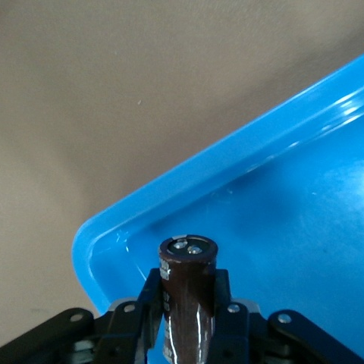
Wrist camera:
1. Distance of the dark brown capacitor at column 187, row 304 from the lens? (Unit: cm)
about 13.6 cm
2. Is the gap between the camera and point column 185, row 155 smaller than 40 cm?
yes
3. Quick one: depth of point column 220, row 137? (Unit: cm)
about 17.3 cm
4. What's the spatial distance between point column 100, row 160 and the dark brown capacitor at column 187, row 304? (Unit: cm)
about 11.6 cm
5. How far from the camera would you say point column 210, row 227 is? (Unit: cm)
about 18.7 cm
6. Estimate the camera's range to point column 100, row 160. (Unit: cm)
about 20.7 cm
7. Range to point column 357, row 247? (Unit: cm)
about 15.8 cm
